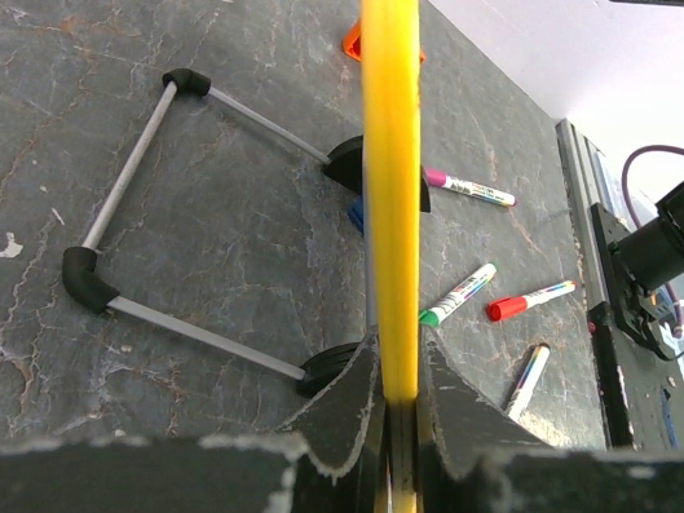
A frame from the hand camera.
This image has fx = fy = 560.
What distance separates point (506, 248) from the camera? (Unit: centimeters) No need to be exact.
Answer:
44 centimeters
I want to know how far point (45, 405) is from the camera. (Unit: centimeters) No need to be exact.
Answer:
19 centimeters
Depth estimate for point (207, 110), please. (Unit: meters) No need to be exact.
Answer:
0.31 meters
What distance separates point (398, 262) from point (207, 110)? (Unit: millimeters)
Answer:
270 millimeters
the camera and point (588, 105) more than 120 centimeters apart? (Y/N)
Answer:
N
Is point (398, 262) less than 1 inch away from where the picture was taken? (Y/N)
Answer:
N
